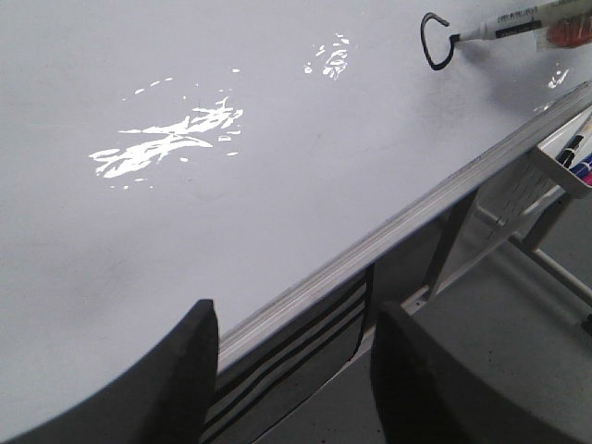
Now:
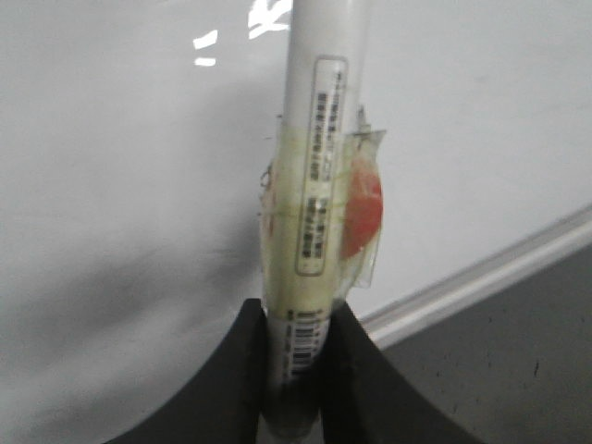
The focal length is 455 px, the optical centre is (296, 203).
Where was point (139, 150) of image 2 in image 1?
[104, 195]
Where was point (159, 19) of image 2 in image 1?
[111, 117]
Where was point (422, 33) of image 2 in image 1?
[267, 111]
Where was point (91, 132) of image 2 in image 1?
[73, 187]
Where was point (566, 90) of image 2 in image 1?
[361, 134]
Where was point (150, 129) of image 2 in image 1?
[110, 181]
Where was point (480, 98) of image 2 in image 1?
[311, 144]
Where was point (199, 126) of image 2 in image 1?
[141, 176]
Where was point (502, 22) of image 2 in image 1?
[313, 100]
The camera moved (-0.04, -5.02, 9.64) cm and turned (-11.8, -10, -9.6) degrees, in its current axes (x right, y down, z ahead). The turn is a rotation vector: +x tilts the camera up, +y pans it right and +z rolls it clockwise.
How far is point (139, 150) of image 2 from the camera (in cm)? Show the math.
Match in image 1: (104, 195)
Lens distortion: small
Without the rotation = (104, 195) rotated by (11.8, 10, 9.6) degrees = (199, 78)
Disparity in y = 78 - 150 = -72 px
Pixels from centre = 78 - 203 = -125 px
Depth = (focal length · move down - pixels from centre · move ahead) / disparity = (455 · (-5.02) - (-125) · 9.64) / (-72) = (-2284.1 - (-1205)) / (-72) = -1079.1 / (-72) = 15.0 cm
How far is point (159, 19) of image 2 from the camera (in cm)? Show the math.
Match in image 1: (111, 117)
Lens distortion: small
Without the rotation = (111, 117) rotated by (11.8, 10, 9.6) degrees = (214, -2)
Disparity in x = 214 - 159 = 55 px
Pixels from centre = 214 - 296 = -82 px
Depth = (focal length · move right - pixels from centre · move ahead) / disparity = (455 · (-0.04) - (-82) · 9.64) / 55 = (-18.2 - (-790.48)) / 55 = 772.28 / 55 = 14.0 cm
